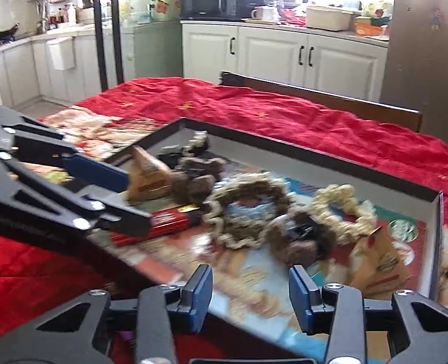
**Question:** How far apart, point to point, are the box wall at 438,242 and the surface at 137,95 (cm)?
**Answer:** Approximately 57.8 centimetres.

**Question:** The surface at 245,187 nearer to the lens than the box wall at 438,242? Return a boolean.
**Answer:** False

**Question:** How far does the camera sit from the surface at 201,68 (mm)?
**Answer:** Approximately 2078 millimetres.

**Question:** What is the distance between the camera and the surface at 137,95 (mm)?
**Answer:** Approximately 618 millimetres.

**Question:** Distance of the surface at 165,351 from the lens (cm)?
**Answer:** Approximately 6.1 centimetres.

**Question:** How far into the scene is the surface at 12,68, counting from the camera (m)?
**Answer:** Approximately 2.889 metres.

